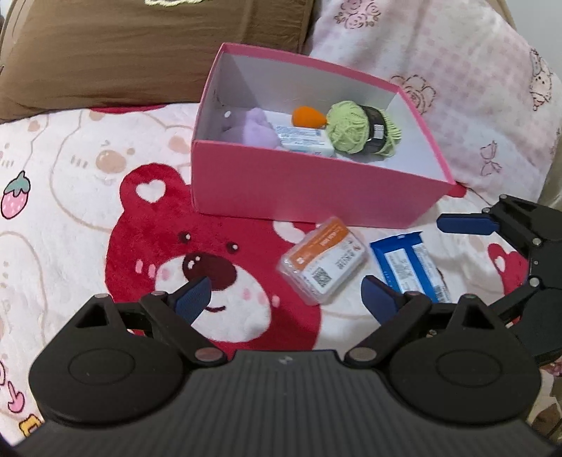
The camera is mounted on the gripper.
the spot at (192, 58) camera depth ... 304 mm.
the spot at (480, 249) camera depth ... 359 mm.
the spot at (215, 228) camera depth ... 268 mm.
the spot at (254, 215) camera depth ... 282 mm.
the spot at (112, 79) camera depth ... 288 mm.
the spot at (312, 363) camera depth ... 59 mm.
